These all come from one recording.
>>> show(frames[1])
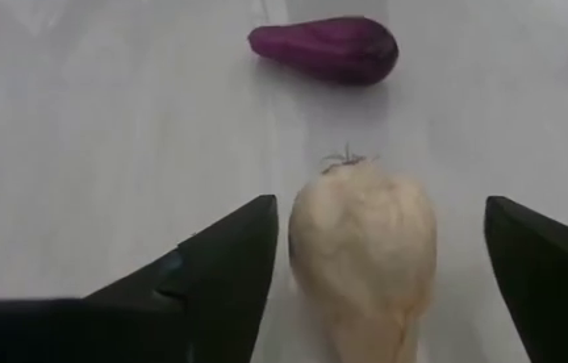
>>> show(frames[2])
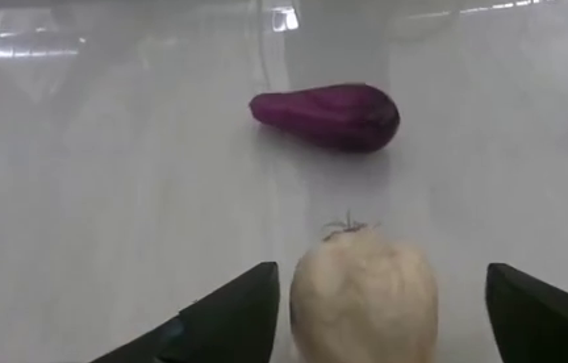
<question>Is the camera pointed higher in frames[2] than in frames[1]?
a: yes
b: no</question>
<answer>a: yes</answer>
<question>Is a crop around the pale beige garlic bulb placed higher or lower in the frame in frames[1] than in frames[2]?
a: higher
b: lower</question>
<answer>a: higher</answer>
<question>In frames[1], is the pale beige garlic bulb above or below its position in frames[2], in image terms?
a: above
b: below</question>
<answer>a: above</answer>
